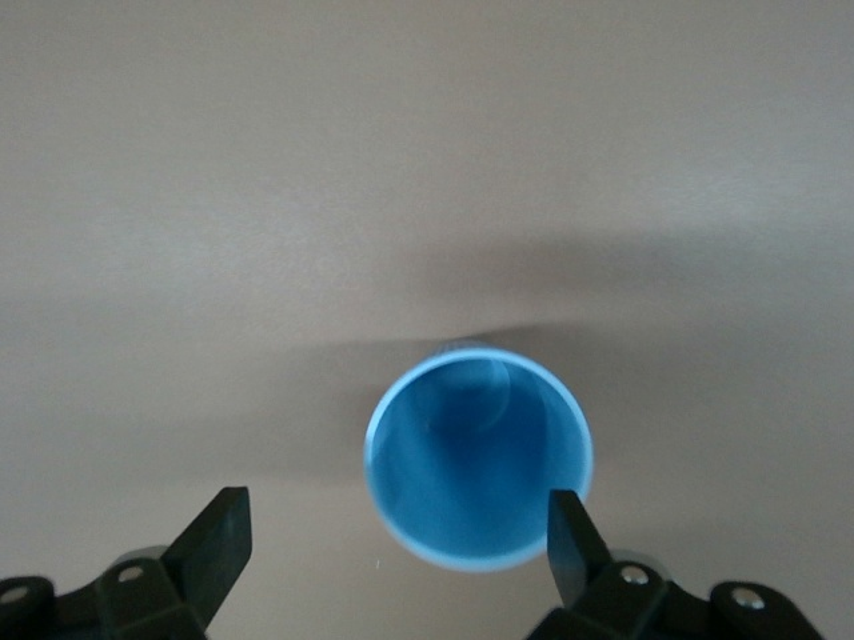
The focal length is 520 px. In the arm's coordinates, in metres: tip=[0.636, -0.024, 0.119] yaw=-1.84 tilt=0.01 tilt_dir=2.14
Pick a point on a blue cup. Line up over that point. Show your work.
Blue cup: pixel (478, 432)
Going straight down, the gripper lands at: (409, 451)
Gap right in the picture: about 0.035 m
Gap up in the picture: about -0.007 m (as if seen from straight overhead; perspective puts the point's pixel above the landing spot)
Picture right, in the arm's axes = (cos(yaw), sin(yaw)) = (cos(-1.84), sin(-1.84)) = (-0.266, -0.964)
Picture up, in the arm's axes = (-sin(yaw), cos(yaw)) = (0.964, -0.266)
Move = gap right * picture right + gap up * picture up = 0.035 * (-0.266, -0.964) + (-0.007) * (0.964, -0.266) = (-0.016, -0.032) m
Goal = tip + move = (0.636, -0.024) + (-0.016, -0.032) = (0.620, -0.056) m
Distance to move = sqrt((-0.016)^2 + (-0.032)^2) = 0.036 m
Lined up already (within 0.02 m)? 0.036 >= 0.02, so no
